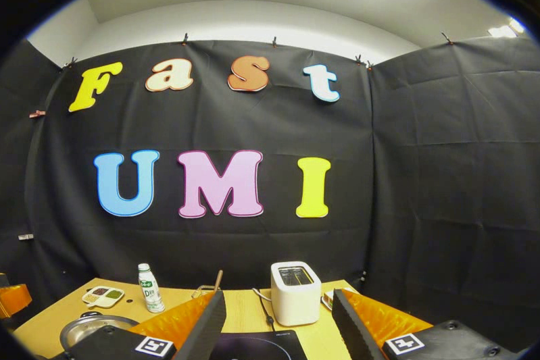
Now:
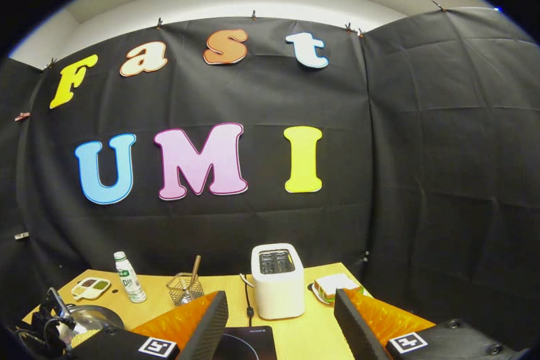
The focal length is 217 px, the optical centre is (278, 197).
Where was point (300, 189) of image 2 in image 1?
[309, 214]
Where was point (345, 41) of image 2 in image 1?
[354, 74]
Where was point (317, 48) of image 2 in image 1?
[331, 82]
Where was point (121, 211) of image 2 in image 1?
[139, 224]
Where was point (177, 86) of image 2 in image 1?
[202, 108]
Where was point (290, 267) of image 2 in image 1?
[308, 281]
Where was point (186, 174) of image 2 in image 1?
[206, 195]
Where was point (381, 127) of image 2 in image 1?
[382, 159]
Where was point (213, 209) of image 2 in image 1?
[229, 228]
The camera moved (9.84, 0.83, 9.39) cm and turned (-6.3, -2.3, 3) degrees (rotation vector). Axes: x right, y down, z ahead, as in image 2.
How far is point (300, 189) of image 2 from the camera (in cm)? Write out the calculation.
Same point in image 1: (309, 214)
Lens distortion: small
With the camera's turn undone = (309, 214) rotated by (6.3, 2.3, -3) degrees = (318, 188)
Shift in x = 318 - 300 = 18 px
Pixels from centre = 318 - 278 = 40 px
Depth = (focal length * move right - pixels from centre * move ahead) / shift = (217 * 9.84 - 40 * 9.39) / 18 = (2135.28 - 375.6) / 18 = 1759.68 / 18 = 97.8 cm
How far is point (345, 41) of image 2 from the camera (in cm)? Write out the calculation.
Same point in image 1: (354, 74)
Lens distortion: too large to triangulate
Depth ≈ 94.1 cm
